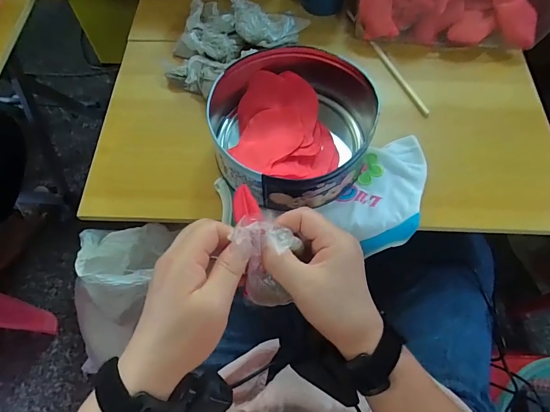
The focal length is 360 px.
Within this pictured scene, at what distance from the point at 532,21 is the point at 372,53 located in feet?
0.712

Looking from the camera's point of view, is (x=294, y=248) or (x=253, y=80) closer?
(x=294, y=248)

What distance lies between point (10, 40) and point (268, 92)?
0.426 metres

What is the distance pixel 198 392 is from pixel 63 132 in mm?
1043

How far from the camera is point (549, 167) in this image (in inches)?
18.66

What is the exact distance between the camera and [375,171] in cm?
44.5

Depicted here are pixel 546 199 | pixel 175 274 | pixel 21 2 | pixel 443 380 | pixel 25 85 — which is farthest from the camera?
pixel 25 85

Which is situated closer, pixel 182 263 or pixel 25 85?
pixel 182 263

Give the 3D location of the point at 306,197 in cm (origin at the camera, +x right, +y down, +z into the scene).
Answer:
(3.4, -0.9, 39.4)

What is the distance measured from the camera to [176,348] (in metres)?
0.249

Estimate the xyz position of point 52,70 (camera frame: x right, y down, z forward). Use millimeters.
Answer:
(-751, -459, 1191)

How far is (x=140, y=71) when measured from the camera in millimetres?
520

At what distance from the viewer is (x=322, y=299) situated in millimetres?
282

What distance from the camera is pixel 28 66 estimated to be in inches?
47.14

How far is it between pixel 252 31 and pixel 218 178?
0.235 m

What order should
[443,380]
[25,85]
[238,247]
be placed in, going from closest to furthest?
[238,247] → [443,380] → [25,85]

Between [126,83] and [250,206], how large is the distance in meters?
0.334

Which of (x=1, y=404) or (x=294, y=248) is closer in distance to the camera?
(x=294, y=248)

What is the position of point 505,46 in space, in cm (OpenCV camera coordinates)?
(33.7, -23.4, 53.9)

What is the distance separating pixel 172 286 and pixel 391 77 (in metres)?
0.432

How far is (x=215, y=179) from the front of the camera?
0.446 m

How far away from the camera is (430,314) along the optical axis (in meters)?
0.452

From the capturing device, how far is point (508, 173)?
0.534m
